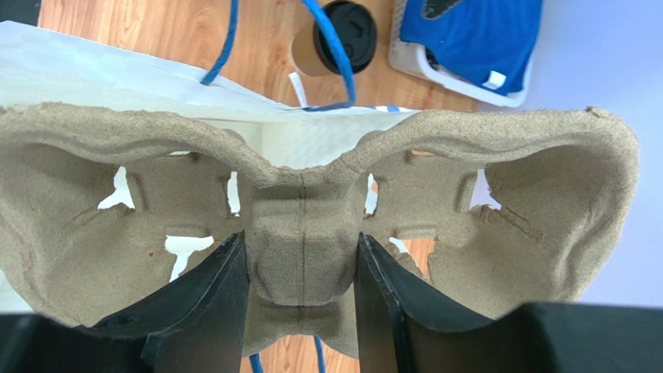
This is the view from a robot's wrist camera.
Distance of point x=518, y=22 from camera < 43 centimeters? Answer yes or no.
Answer: No.
Measure how far point x=253, y=89 and point x=578, y=174 are from each other. (in cm) A rough figure will do.
Answer: About 45 centimeters.
What's nearer the camera in this picture, point x=578, y=174 or point x=627, y=268?
Answer: Point x=578, y=174.
Which one is farther, camera-wise: point x=183, y=201 or point x=302, y=189?
Answer: Point x=183, y=201.
How far off is point x=68, y=222 from whoever took this picture, in cm? A rough figure will do.
Answer: About 14 centimeters.
Work out how far point x=253, y=89 is from the camera's viewpoint. (in cm) A rough figure will do.
Answer: About 53 centimeters.
Give me the direct distance from point x=302, y=189 to point x=183, y=201. (in cm) A rough figure will do.
Answer: About 6 centimeters.
